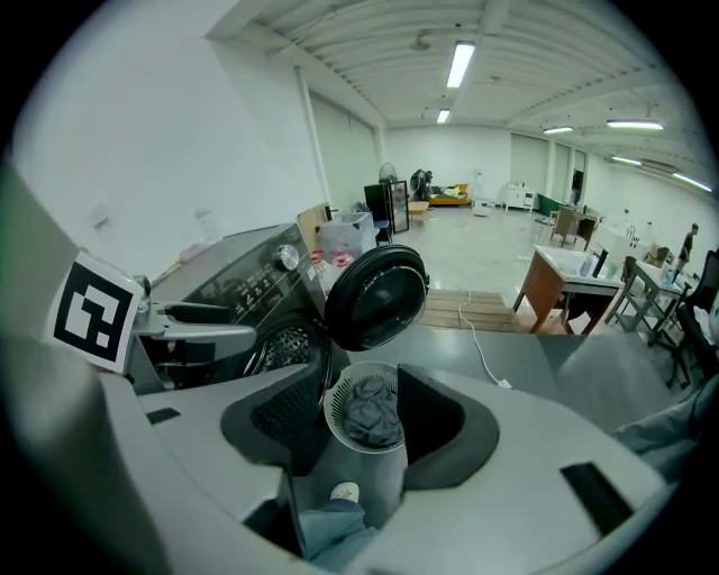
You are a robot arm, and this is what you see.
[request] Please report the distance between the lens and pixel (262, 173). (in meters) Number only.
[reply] 1.081
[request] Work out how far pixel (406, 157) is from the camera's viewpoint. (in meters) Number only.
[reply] 4.393
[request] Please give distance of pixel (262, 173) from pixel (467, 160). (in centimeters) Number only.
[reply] 569.1
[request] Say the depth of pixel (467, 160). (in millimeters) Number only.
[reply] 3878
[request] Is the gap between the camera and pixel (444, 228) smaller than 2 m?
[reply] no
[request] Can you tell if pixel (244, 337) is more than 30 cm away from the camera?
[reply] no
